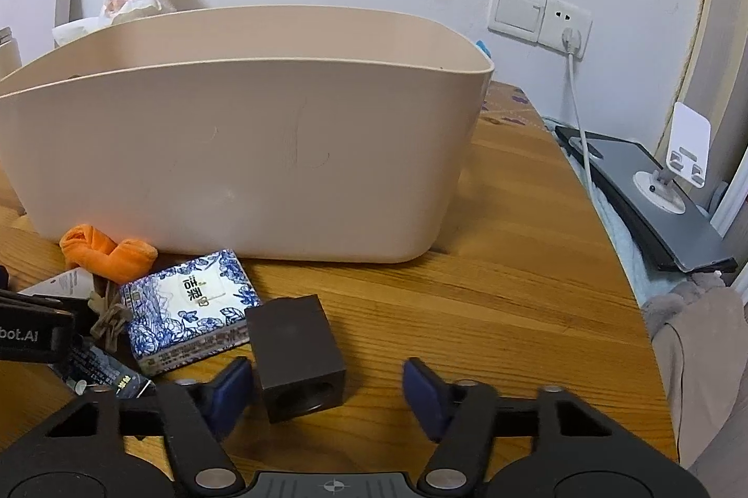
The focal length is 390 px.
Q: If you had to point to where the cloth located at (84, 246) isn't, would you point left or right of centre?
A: right
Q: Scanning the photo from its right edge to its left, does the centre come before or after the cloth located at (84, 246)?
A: before
